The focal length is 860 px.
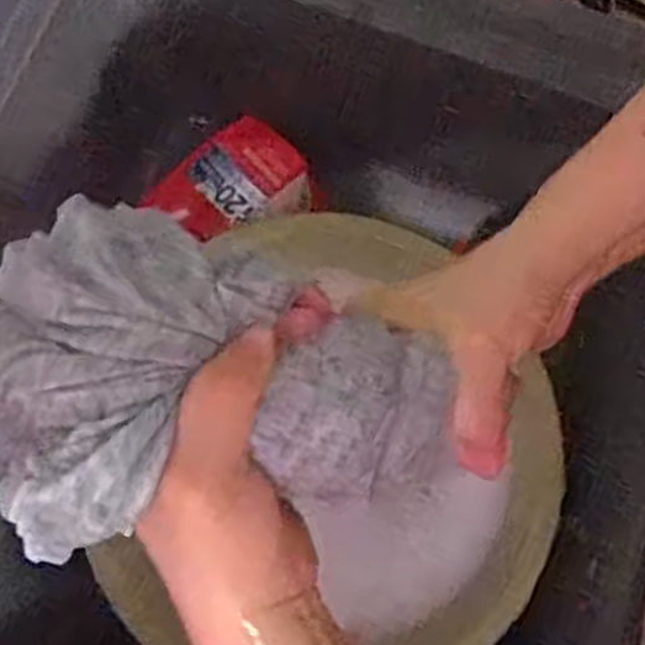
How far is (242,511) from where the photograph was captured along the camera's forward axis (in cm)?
30.2

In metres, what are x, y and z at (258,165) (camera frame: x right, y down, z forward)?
(-0.059, -0.145, 0.779)

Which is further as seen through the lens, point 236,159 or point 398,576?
point 236,159

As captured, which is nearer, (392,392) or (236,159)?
(392,392)

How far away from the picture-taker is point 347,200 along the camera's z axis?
31.68 inches

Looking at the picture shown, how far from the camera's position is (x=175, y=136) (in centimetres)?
72.1

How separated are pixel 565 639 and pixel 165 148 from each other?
1.559 ft

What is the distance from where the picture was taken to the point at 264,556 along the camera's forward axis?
309mm

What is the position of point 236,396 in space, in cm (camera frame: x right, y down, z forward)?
(-3.0, 2.4, 30.3)

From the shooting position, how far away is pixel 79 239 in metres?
0.314

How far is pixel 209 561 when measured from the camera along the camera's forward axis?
11.66 inches

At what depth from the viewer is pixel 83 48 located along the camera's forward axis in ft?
2.150

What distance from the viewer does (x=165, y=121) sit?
713 mm

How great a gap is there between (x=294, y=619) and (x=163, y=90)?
1.646ft

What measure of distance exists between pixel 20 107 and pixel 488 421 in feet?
1.495

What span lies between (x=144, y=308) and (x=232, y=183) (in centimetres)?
49.8

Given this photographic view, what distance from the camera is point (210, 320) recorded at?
310mm

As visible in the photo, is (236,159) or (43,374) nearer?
(43,374)

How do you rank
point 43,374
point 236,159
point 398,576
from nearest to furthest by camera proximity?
point 43,374 → point 398,576 → point 236,159

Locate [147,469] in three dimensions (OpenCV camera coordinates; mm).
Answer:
(-57, 47, 292)

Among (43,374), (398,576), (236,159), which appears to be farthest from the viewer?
(236,159)

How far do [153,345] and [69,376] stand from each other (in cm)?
2.9

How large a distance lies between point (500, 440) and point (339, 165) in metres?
0.469
